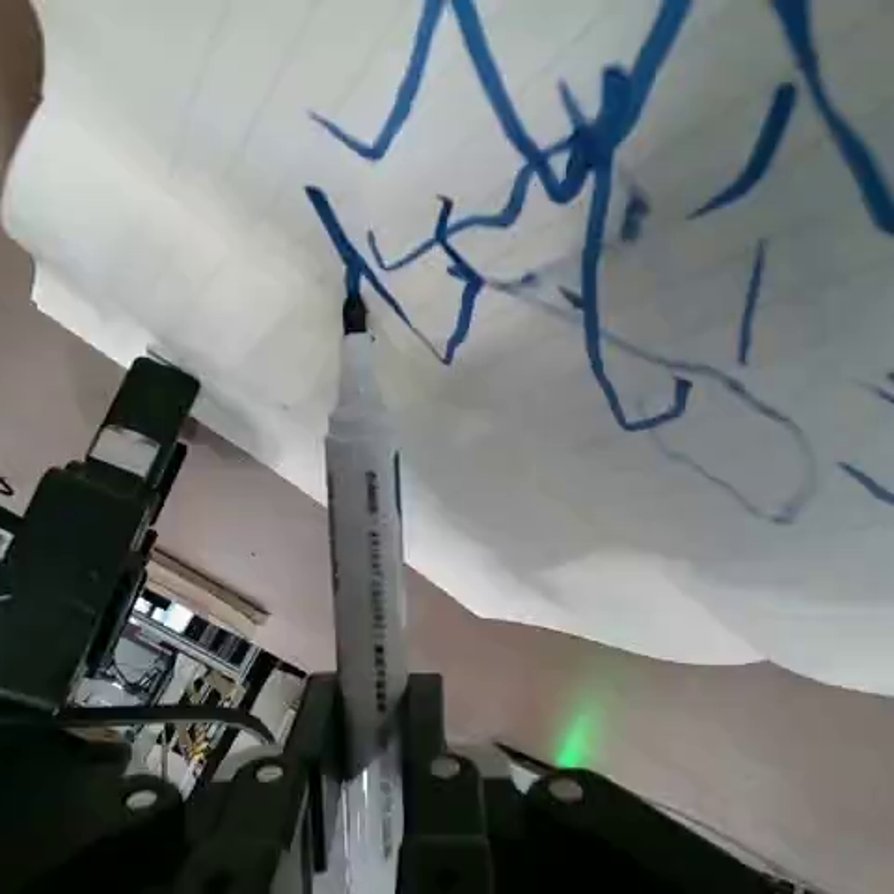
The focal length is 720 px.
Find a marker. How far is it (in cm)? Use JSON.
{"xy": [362, 438], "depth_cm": 13.2}
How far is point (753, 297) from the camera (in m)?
0.092
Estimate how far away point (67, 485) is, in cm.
19.0
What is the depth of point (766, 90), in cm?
7.0
